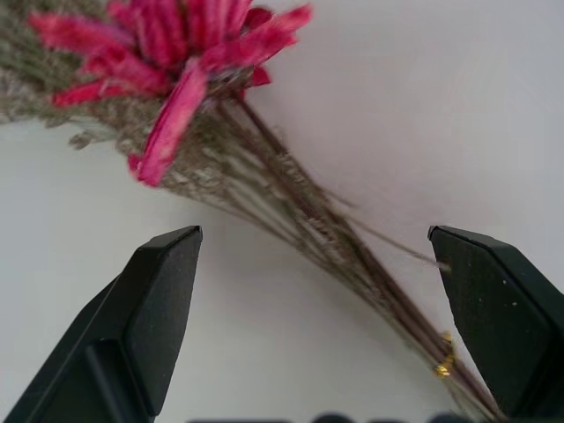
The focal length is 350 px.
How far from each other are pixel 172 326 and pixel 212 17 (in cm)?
7.7

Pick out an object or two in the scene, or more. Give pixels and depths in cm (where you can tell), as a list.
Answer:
- magenta bouquet (189, 78): 8.4 cm
- gold tie (446, 363)

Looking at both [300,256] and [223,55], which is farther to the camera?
[300,256]

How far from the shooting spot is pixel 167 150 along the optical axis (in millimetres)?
89

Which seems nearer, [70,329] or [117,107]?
[70,329]

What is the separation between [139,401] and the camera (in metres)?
0.07

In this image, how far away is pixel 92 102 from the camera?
0.10m

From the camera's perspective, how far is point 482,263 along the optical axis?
78mm

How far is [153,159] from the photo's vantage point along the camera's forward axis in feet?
0.29

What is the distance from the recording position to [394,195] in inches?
5.37

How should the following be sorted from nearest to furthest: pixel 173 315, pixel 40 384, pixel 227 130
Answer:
pixel 40 384, pixel 173 315, pixel 227 130

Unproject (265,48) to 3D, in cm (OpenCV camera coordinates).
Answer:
(-0.4, -4.2, 8.7)

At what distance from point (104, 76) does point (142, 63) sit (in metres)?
0.01

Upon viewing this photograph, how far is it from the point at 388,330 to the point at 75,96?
128mm

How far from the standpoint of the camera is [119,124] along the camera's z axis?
0.339 feet

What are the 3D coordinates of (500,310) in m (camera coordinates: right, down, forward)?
(0.045, 0.020, 0.071)

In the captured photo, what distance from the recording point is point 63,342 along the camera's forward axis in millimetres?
60
